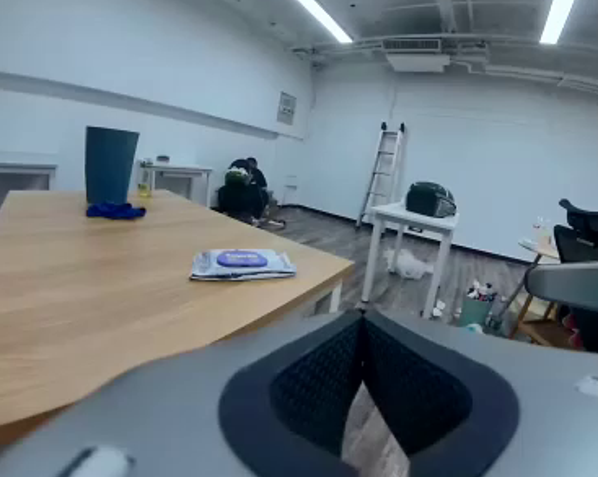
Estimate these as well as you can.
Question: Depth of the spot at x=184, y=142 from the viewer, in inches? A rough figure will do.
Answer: 123 inches.

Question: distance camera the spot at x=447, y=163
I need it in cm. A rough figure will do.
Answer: 315 centimeters.

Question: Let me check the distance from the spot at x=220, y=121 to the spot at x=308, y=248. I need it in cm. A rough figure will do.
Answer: 337 centimeters.

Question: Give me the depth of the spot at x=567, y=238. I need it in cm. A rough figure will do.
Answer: 75 centimeters.

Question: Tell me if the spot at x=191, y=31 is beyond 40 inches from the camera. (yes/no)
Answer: Yes.

